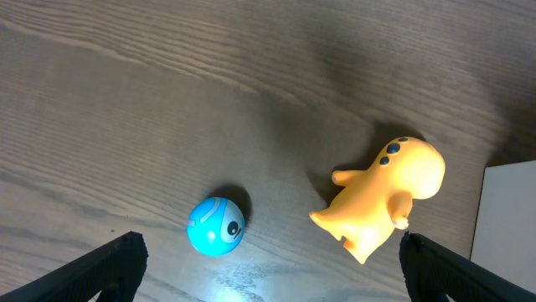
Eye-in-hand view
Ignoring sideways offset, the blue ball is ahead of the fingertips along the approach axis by 13 cm.
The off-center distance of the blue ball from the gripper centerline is 5 cm to the left.
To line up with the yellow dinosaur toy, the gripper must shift right.
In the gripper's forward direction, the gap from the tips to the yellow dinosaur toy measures 14 cm.
